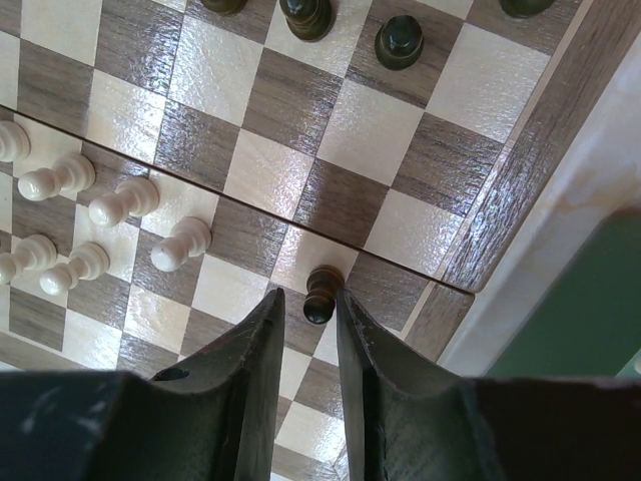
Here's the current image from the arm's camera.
Q: How far off is pixel (x=406, y=226) from the standing dark pawn seen at (x=321, y=294)? Answer in a sentence.
A: The distance separating the standing dark pawn seen at (x=321, y=294) and pixel (x=406, y=226) is roughly 42 mm.
Q: depth from camera for the standing dark pawn seen at (x=321, y=294)
Answer in a sentence.
A: The standing dark pawn seen at (x=321, y=294) lies at roughly 148 mm from the camera.
Q: Please compare pixel (x=175, y=141) and pixel (x=238, y=337) and say which is nearer to the camera. Answer in a sentence.
A: Between pixel (x=238, y=337) and pixel (x=175, y=141), the nearer to the camera turns out to be pixel (x=238, y=337).
